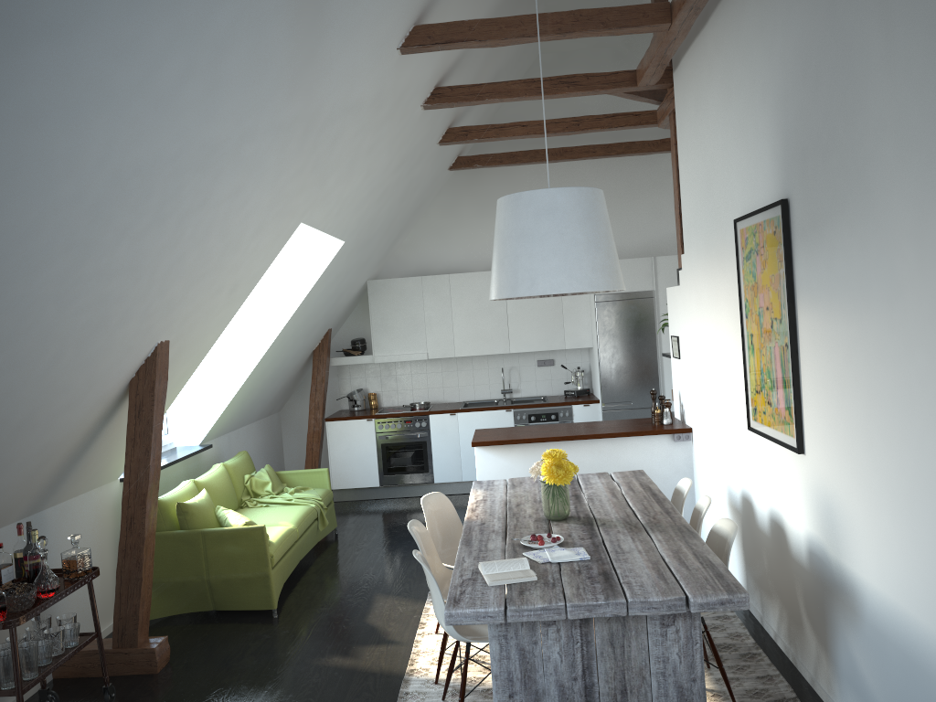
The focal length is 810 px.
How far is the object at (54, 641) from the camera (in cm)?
390.2
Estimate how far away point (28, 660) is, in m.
3.60
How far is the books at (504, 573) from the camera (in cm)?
340.6
